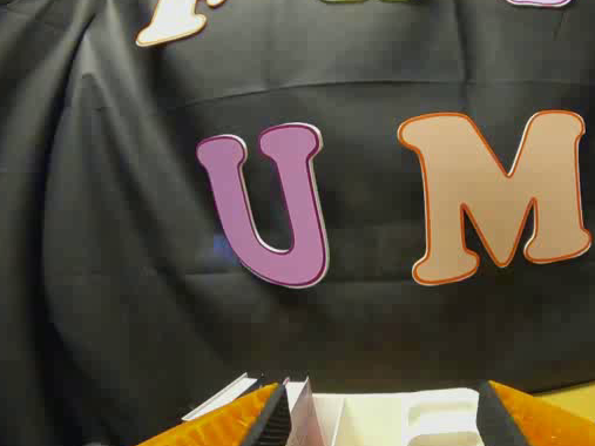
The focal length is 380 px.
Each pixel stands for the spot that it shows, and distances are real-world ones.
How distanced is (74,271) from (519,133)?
0.878m

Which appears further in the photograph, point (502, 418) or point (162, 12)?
point (162, 12)

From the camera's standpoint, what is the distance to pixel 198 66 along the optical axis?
67.1 centimetres

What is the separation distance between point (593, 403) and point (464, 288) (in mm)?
412

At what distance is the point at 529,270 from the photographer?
54.7cm

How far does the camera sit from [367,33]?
59.2cm

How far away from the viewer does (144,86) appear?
70.2 cm

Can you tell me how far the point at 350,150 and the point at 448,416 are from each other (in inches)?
18.69

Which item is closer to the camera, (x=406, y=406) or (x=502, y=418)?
(x=502, y=418)

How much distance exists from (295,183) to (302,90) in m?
0.185

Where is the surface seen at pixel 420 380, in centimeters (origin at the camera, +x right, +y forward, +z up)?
(21.5, 61.1, -33.5)

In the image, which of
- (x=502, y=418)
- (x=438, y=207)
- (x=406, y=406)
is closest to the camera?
(x=502, y=418)

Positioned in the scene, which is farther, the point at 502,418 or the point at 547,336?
the point at 547,336

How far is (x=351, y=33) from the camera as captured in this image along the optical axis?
59.8cm

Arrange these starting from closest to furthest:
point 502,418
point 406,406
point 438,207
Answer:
point 502,418
point 406,406
point 438,207

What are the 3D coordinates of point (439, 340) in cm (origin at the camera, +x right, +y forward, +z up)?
(24.2, 59.6, -23.9)

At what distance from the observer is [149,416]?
2.185 feet

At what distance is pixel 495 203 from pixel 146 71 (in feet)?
2.470

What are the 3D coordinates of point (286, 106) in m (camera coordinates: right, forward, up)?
(-0.025, 0.621, 0.227)

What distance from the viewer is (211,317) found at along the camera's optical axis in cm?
69.1

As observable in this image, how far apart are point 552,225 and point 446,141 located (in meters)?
0.248

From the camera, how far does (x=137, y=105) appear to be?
0.700m

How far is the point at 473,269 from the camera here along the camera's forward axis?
562mm
